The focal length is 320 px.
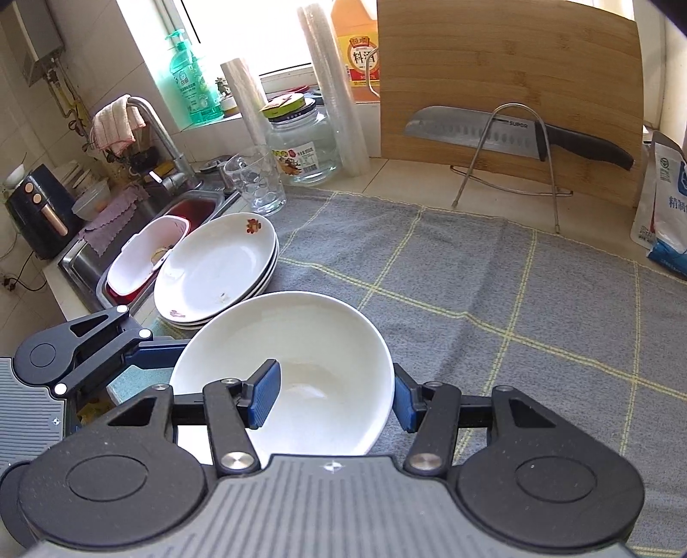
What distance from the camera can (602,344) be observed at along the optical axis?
8.80 inches

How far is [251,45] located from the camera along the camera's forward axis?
0.60 m

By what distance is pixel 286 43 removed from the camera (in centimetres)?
56.3

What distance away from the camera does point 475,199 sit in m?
0.39

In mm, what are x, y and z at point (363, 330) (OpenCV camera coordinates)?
(13, 16, 139)

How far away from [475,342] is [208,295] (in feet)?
1.03

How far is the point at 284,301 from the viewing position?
0.17 metres

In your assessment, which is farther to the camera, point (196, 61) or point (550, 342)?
point (196, 61)

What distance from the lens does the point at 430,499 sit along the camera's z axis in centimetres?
4.2

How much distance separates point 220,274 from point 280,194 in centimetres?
16.7

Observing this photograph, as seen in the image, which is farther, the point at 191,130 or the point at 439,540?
the point at 191,130

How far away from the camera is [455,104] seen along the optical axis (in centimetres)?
32.2

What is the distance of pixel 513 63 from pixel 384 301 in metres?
0.33

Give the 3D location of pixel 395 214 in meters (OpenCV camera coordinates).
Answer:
(0.083, -0.106, 0.407)

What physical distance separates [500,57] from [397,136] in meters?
0.18

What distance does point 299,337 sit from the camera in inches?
6.51

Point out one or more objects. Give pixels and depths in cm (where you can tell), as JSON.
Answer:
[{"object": "glass", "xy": [256, 180]}, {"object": "cutting board", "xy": [507, 99], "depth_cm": 28.4}, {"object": "grey checked cloth", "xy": [494, 301], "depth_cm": 29.2}, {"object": "sink", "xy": [134, 220], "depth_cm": 89.9}, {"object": "jar", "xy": [301, 146], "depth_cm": 46.3}, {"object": "knife", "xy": [515, 133], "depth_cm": 29.4}]

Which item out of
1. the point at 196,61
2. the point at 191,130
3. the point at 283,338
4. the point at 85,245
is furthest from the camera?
the point at 85,245
